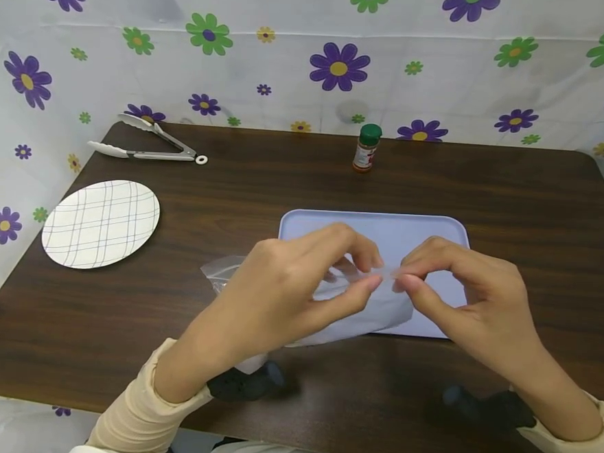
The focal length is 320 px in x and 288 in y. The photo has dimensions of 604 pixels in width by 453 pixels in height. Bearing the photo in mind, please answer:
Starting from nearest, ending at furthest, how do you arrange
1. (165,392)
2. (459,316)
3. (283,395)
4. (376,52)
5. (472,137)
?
1. (459,316)
2. (165,392)
3. (283,395)
4. (376,52)
5. (472,137)

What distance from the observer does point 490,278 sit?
193 mm

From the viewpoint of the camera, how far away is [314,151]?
670mm

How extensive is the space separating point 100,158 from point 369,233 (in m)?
0.571

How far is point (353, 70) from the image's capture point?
21.06 inches

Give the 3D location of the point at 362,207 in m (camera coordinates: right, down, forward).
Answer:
(0.110, -0.039, 0.582)

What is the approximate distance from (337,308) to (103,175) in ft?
2.024

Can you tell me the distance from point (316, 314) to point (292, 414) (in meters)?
0.291

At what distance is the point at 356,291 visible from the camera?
0.663ft

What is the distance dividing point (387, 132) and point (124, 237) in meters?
0.550

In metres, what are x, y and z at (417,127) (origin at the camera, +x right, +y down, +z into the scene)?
(0.228, -0.218, 0.641)

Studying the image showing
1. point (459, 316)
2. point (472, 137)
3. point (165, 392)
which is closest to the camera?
point (459, 316)

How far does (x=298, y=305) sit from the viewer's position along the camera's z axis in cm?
18.7

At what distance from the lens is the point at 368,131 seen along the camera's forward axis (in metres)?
0.545

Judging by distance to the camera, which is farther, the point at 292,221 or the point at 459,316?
the point at 292,221

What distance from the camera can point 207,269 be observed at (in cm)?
26.9

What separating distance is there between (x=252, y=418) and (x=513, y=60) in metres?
0.676

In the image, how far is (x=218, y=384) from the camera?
0.247 meters

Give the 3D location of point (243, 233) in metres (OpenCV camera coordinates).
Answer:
(-0.101, 0.014, 0.546)

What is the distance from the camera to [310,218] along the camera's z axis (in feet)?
1.687

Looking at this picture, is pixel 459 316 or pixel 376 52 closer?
pixel 459 316

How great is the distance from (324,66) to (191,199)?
342mm

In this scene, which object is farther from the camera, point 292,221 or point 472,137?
point 472,137
